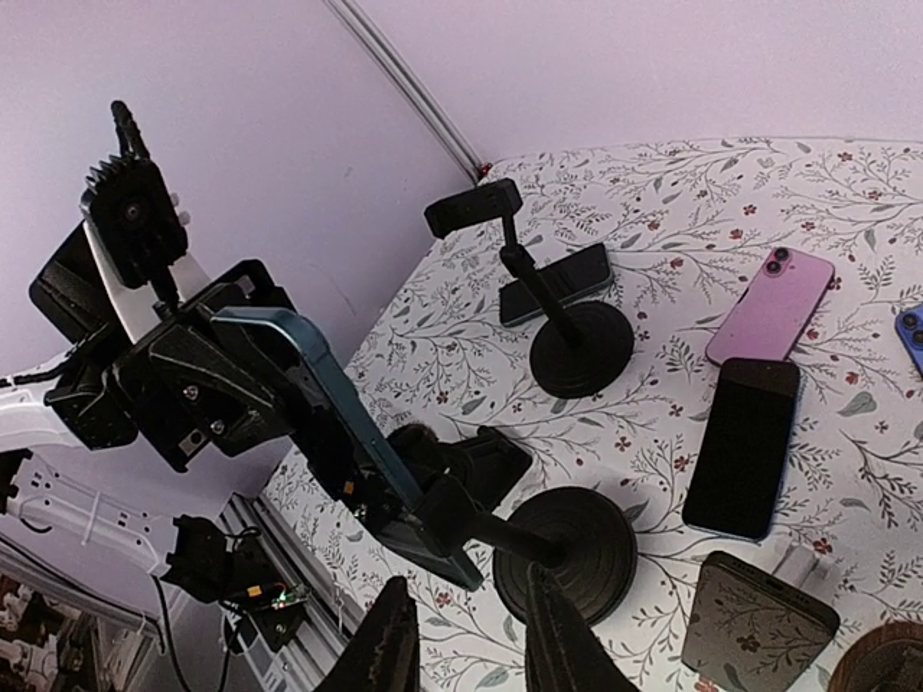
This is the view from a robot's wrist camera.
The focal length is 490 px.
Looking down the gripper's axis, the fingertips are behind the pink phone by 28.5 centimetres.
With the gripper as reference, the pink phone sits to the right.
